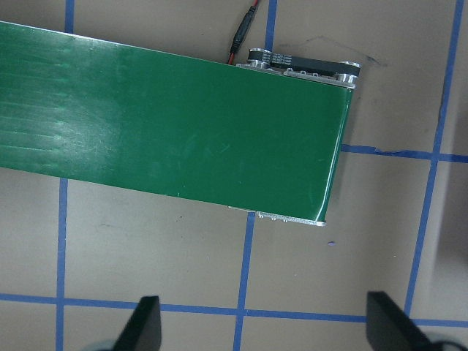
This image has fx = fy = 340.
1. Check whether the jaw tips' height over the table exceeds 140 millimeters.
Yes
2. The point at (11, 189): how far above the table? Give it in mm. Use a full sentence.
Measured up from the table, the point at (11, 189) is at 0 millimeters.
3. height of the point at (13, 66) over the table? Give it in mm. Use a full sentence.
Relative to the table, the height of the point at (13, 66) is 69 millimeters.
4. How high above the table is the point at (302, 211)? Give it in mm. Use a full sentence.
Relative to the table, the height of the point at (302, 211) is 72 millimeters.
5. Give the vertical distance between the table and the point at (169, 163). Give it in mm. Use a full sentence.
Measured up from the table, the point at (169, 163) is at 72 millimeters.
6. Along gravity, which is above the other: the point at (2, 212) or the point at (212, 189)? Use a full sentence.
Of the point at (2, 212) and the point at (212, 189), the point at (212, 189) is higher.
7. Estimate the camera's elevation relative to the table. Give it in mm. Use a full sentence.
The lens's height over the table is 441 millimeters.
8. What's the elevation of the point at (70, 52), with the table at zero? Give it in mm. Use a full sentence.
Measured up from the table, the point at (70, 52) is at 70 millimeters.
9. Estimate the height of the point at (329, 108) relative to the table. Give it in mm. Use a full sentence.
Relative to the table, the height of the point at (329, 108) is 71 millimeters.
